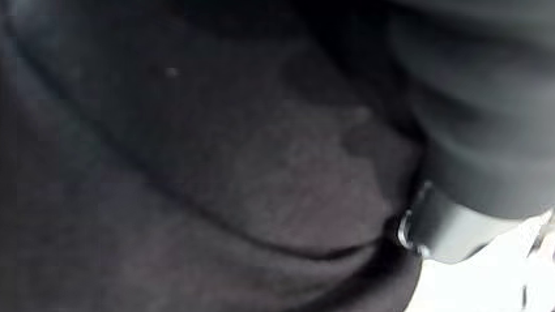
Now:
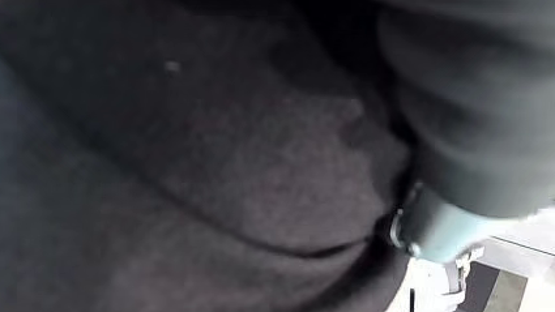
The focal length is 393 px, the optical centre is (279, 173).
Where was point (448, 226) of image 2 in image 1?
on the gripper
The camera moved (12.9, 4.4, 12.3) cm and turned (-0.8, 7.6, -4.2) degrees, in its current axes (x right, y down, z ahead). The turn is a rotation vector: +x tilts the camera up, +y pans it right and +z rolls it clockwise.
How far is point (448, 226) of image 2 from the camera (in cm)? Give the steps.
In image 1: it moves with the camera, so can't triangulate
Estimated depth ≈ 8.2 cm
